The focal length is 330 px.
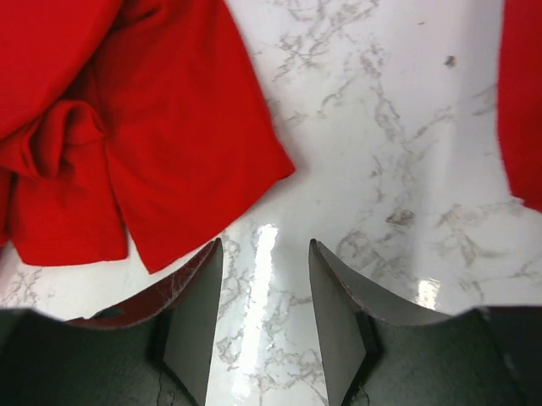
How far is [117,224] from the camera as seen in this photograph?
0.214 m

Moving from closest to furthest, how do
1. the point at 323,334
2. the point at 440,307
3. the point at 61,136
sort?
1. the point at 323,334
2. the point at 440,307
3. the point at 61,136

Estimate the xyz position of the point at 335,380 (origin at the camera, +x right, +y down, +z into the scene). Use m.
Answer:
(0.018, 0.049, 0.091)

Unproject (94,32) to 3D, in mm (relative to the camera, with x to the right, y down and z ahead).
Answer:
(-106, -104, 199)

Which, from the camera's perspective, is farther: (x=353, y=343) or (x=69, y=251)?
(x=69, y=251)

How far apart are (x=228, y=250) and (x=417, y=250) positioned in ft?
0.334

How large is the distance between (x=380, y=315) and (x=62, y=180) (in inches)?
9.09

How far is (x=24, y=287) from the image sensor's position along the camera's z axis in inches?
9.70

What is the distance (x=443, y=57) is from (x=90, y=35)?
20.2cm

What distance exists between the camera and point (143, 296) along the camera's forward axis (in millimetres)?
87

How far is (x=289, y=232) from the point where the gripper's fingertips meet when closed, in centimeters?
3.7

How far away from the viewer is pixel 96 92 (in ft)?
0.753

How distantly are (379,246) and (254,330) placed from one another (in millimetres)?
82

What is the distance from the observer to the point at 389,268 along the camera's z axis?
164 millimetres

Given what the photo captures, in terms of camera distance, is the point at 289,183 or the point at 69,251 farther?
the point at 69,251

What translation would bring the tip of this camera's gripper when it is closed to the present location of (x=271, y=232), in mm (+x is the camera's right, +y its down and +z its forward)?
(3, -5, 37)

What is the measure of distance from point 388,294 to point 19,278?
27.6 cm

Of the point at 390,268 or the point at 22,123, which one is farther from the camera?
the point at 22,123

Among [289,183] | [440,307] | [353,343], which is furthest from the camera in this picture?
[289,183]

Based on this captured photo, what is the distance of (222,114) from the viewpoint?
200 millimetres

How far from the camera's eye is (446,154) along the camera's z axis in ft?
0.528

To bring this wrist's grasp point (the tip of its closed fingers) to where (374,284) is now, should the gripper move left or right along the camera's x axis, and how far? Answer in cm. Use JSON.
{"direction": "right", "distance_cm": 3.2}

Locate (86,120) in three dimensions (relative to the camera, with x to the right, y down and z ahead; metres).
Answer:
(-0.117, -0.054, 0.211)

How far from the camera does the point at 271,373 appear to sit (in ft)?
0.581

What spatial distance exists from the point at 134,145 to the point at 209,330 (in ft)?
0.489

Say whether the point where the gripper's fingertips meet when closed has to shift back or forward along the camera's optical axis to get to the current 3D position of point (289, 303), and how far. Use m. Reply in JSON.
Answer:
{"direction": "forward", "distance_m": 0.029}

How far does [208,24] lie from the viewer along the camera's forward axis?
0.212 meters
